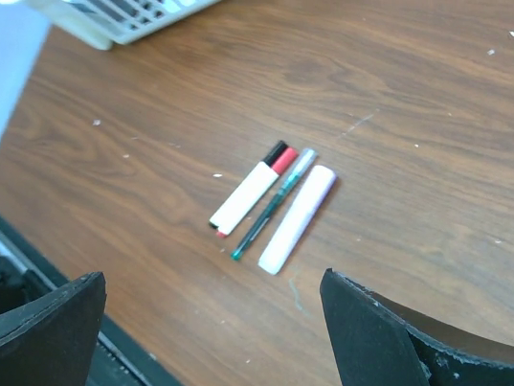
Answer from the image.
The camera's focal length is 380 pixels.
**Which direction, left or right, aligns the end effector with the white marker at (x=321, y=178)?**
From what I can see, right.

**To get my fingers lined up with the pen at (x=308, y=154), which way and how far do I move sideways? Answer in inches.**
It comes to 3.8 inches to the right.

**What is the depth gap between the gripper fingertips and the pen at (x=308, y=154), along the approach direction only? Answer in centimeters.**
About 22.6 centimeters along the axis.

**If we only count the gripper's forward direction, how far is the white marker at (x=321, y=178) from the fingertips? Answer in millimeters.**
About 193 millimeters along the axis.

